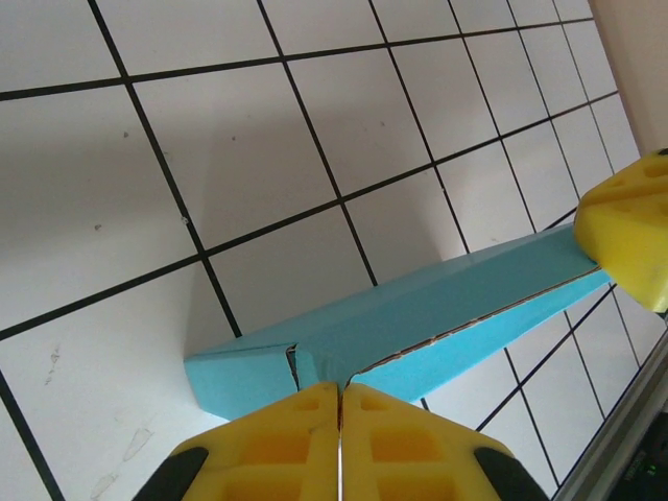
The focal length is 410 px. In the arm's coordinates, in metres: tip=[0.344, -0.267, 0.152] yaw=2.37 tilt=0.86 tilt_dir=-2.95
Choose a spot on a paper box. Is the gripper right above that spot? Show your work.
Paper box: at (418, 314)
Spot straight below the gripper: (251, 384)
Gap right in the picture ~ 0.029 m
Gap up in the picture ~ 0.022 m
Picture right, in the arm's axes = (cos(yaw), sin(yaw)) = (cos(2.37), sin(2.37)) = (-0.717, 0.697)
Picture up, in the arm's axes = (-sin(yaw), cos(yaw)) = (-0.697, -0.717)
Move = gap right * picture right + gap up * picture up = 0.029 * (-0.717, 0.697) + 0.022 * (-0.697, -0.717) = (-0.036, 0.004) m
Target = tip + move = (0.344, -0.267) + (-0.036, 0.004) = (0.308, -0.263) m
Distance to move = sqrt((-0.036)**2 + 0.004**2) = 0.036 m
Lined up (within 0.02 m)? 0.036 >= 0.02, so no
